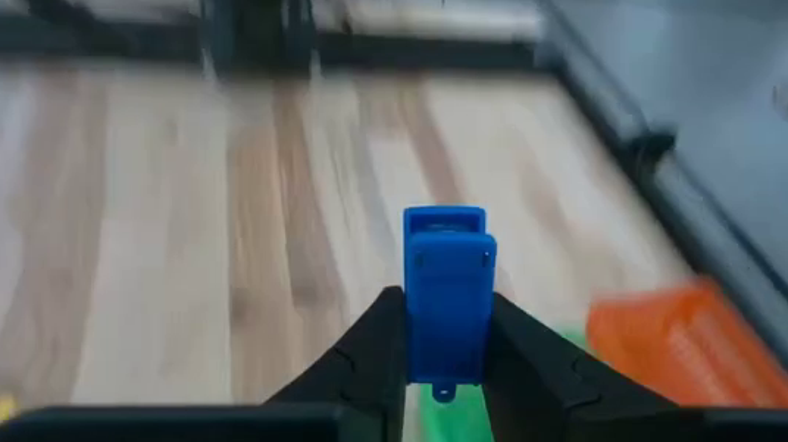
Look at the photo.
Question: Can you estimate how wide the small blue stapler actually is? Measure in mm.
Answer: 17 millimeters

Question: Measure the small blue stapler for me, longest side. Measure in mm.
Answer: 41 millimeters

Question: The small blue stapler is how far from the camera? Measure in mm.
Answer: 92 millimeters

